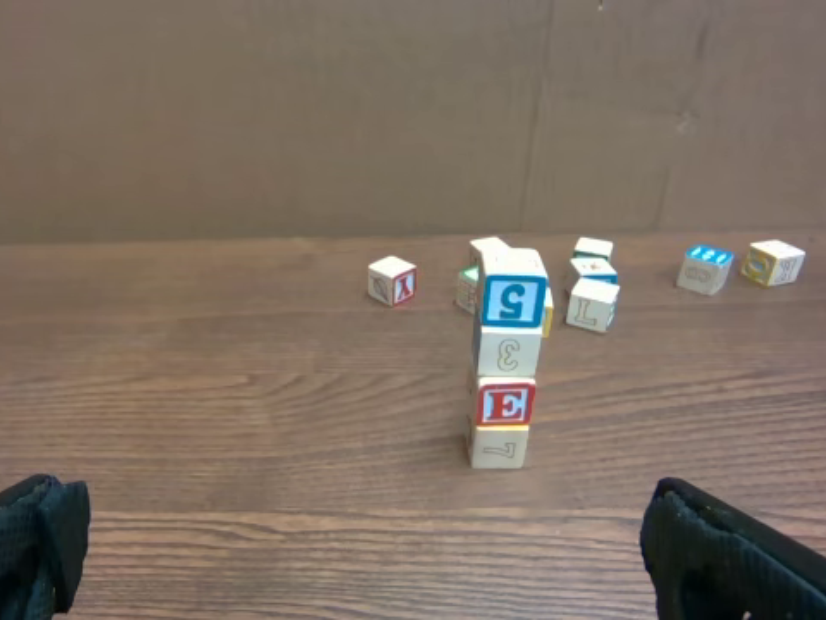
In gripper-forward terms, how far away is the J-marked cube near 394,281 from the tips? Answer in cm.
Approx. 36.2 cm.
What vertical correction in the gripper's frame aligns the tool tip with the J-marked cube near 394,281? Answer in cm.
11.2 cm down.
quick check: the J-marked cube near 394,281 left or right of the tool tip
Right.
